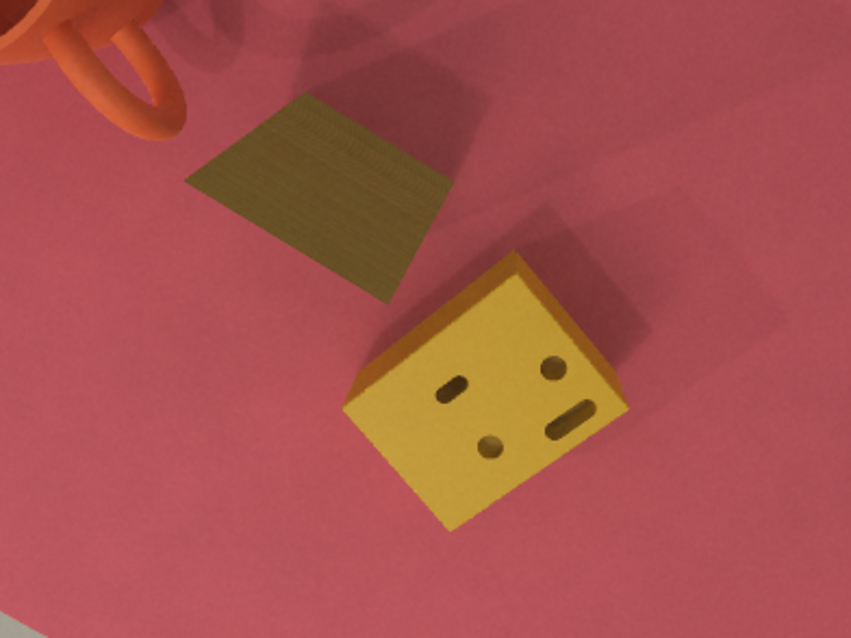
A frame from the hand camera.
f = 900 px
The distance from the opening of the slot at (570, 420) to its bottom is 0.012 meters.
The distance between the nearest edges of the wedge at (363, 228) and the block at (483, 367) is 0.024 meters.
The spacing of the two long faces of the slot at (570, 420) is 0.006 meters.
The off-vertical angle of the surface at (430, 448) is 90 degrees.
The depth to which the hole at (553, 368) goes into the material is 0.009 meters.
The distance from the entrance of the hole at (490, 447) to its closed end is 0.006 meters.
